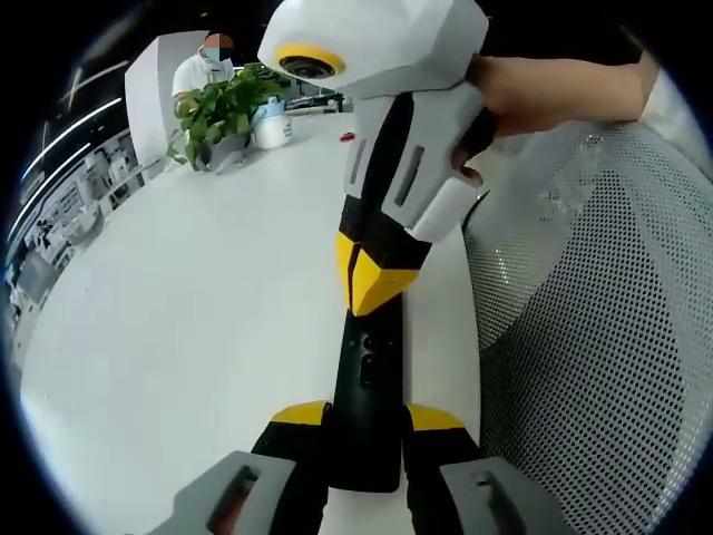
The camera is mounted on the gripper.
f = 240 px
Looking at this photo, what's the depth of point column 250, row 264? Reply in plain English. Close to 20.8 cm.
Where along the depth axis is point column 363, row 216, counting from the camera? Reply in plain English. Somewhere near 12.3 cm.
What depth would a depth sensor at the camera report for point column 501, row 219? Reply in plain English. About 19.0 cm.
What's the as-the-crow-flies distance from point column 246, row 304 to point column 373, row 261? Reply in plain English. 12.1 cm or so.
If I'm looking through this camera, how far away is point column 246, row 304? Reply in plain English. Estimated at 17.4 cm.
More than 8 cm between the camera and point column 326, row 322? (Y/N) Y.
